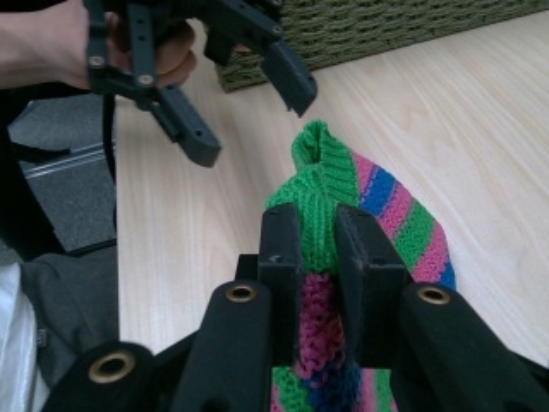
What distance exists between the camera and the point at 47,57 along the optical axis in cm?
26.0

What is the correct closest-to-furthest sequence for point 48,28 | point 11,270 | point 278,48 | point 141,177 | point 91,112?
1. point 278,48
2. point 48,28
3. point 141,177
4. point 11,270
5. point 91,112

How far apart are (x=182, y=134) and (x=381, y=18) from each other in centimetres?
24.7

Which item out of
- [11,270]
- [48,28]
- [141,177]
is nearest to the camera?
[48,28]

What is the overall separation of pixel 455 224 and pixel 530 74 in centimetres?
17.6

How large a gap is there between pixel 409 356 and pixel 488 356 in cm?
1.6

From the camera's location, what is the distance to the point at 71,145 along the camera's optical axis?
53.13 inches

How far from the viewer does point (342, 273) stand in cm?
8.9

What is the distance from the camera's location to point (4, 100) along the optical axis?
333 mm

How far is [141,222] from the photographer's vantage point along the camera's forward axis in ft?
0.906

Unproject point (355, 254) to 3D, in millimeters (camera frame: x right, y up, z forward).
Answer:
(17, -10, 77)

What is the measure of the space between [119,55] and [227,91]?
0.158 metres

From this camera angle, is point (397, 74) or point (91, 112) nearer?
point (397, 74)

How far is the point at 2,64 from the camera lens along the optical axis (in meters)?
0.277

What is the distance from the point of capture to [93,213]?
3.788 feet

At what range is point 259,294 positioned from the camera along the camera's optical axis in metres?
0.068

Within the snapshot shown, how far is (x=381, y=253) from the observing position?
7.5 cm

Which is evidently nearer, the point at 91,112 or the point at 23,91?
the point at 23,91

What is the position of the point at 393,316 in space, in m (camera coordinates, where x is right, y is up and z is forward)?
(0.023, -0.022, 0.073)

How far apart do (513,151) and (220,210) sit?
0.716 ft

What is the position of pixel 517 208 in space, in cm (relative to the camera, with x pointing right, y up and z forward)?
(15.9, -0.2, 24.2)

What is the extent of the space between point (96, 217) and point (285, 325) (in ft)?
3.951
